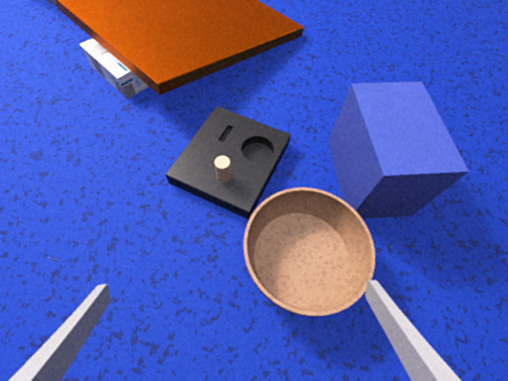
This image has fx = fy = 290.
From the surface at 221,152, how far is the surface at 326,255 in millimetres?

Roughly 114 mm

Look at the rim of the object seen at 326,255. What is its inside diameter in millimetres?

Roughly 78 mm

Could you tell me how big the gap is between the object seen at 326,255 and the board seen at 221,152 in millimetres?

Roughly 9 mm

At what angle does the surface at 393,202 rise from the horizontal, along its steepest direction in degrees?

Roughly 90°

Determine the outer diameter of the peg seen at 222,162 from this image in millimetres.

Roughly 11 mm

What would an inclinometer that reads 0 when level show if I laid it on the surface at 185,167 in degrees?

Roughly 0°

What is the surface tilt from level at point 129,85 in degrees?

Roughly 90°

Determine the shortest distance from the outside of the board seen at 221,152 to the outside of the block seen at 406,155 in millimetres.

Roughly 36 mm

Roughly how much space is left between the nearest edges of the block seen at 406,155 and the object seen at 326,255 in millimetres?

Roughly 10 mm

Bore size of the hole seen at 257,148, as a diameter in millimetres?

Roughly 27 mm

